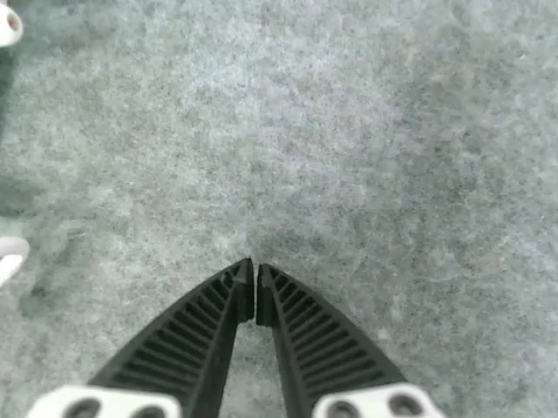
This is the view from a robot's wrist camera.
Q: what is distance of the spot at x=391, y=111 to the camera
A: It's roughly 16.2 cm from the lens.
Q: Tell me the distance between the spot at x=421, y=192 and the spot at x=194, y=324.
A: Estimated: 10.3 cm.
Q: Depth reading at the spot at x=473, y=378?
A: It's roughly 14.9 cm from the lens.
